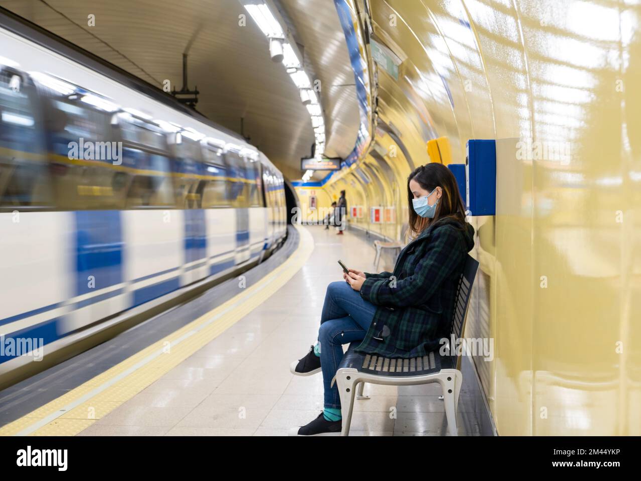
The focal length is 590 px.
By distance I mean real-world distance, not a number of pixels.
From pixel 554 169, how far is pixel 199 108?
20570 millimetres

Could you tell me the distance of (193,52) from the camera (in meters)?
13.5

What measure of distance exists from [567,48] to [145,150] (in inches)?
215

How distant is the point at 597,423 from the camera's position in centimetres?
155

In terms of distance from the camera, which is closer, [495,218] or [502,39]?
[502,39]

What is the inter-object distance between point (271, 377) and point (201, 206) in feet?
14.1

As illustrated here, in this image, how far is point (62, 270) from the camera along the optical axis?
4645mm

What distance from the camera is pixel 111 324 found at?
569 centimetres

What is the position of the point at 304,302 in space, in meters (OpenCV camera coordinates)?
(-0.21, 0.85, 8.14)

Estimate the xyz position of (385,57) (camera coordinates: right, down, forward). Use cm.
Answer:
(75, -213, 689)

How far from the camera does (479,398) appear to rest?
385 centimetres

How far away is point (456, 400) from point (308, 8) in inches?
286

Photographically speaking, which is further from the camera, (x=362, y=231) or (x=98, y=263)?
(x=362, y=231)

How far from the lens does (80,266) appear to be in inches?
193

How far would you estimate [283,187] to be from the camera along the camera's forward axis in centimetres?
2179

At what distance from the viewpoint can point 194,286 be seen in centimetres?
817

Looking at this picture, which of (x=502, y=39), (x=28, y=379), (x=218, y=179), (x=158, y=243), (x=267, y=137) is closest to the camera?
(x=502, y=39)

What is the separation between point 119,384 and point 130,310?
1908 mm

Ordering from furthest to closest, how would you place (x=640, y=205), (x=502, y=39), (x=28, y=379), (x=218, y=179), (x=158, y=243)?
(x=218, y=179) → (x=158, y=243) → (x=28, y=379) → (x=502, y=39) → (x=640, y=205)

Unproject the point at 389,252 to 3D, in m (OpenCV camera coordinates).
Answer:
(1.96, 0.35, 16.88)

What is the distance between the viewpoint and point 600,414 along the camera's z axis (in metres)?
1.51

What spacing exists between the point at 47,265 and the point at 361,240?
18881 millimetres
